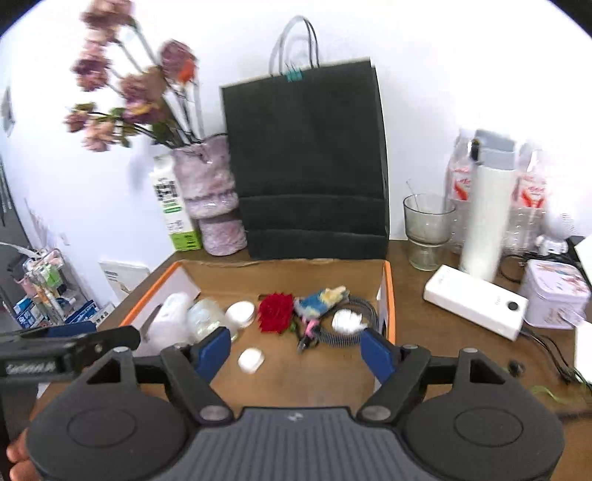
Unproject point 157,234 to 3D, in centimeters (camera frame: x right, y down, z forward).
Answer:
(-44.3, -10.3, 78.9)

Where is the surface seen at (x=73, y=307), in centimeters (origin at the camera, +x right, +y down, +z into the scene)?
(-147.0, 26.8, 135.7)

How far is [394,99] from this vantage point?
0.38 metres

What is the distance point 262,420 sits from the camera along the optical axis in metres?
0.05

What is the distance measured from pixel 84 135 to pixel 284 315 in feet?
1.58

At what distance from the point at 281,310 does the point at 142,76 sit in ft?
1.32

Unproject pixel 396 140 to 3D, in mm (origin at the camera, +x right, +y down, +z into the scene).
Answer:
(170, -217, 417)

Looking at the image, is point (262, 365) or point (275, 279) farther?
point (275, 279)

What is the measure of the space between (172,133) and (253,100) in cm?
16.7

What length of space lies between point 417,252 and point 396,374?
0.38 m

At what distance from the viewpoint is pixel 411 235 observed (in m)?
0.40

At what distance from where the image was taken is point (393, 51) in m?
0.33

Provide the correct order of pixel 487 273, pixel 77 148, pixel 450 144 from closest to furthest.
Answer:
1. pixel 487 273
2. pixel 450 144
3. pixel 77 148

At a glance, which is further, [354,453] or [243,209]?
[243,209]

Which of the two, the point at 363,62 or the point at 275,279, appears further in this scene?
the point at 275,279

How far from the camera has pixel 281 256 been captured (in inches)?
19.78

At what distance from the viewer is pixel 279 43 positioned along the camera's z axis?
0.37 meters

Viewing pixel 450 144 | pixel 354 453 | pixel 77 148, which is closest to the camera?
pixel 354 453

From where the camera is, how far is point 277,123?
0.38m

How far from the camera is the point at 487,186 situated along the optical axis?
27.7 centimetres

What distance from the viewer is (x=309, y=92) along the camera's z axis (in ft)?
1.09

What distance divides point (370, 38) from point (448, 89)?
151 mm

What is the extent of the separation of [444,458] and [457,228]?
44.0cm
